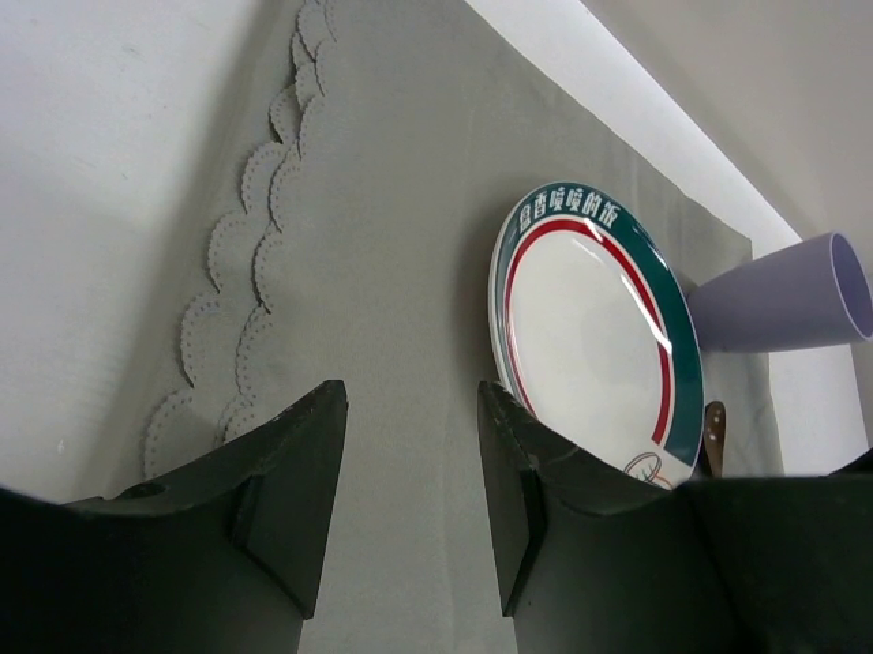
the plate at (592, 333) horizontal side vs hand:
Right
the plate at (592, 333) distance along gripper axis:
12.7 centimeters
